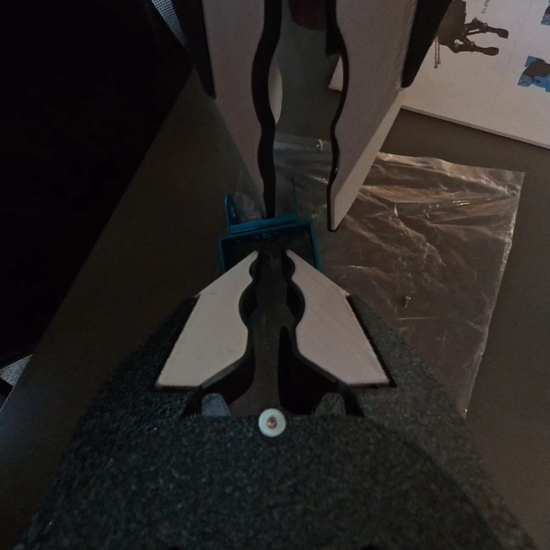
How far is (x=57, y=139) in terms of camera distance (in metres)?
0.152

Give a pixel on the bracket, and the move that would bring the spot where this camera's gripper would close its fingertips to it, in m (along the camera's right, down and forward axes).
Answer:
(261, 227), offset (-0.007, -0.013, -0.017)

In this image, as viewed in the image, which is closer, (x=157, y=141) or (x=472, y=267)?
(x=472, y=267)

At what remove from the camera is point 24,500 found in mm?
169

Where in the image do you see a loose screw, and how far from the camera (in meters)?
[406,300], 0.147 meters

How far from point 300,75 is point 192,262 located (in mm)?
149

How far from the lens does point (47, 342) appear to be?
0.171 meters

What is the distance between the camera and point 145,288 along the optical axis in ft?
0.541

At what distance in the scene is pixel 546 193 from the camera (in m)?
0.141

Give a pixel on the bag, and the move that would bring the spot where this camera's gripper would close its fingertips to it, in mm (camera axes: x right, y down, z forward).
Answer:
(416, 238), offset (92, -8, -4)

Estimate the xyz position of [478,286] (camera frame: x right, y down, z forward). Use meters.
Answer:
(0.126, 0.007, 0.144)

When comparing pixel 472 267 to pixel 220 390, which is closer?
pixel 220 390

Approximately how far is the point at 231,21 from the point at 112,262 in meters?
0.156

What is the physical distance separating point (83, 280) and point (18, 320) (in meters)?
0.086

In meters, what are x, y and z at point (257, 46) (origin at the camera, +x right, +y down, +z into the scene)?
(-0.006, -0.086, 0.086)

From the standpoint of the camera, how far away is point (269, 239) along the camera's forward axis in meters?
0.157

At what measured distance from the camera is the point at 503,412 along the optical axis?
14.0 cm

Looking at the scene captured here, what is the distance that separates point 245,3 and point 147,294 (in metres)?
0.159

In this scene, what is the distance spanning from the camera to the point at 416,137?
149mm

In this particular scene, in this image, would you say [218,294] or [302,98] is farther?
[302,98]
